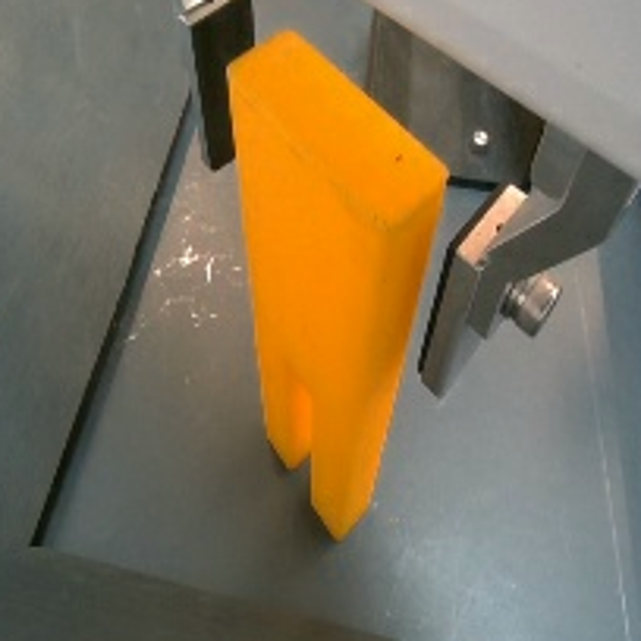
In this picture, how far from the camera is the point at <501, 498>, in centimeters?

Close to 22.5 cm.

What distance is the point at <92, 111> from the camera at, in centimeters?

Depth: 27.1 cm.

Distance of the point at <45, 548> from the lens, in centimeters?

Estimated at 20.9 cm.

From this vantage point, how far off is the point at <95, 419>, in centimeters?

Its depth is about 23.7 cm.

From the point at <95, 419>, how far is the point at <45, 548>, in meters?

I'd say 0.049 m.

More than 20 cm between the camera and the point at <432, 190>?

no

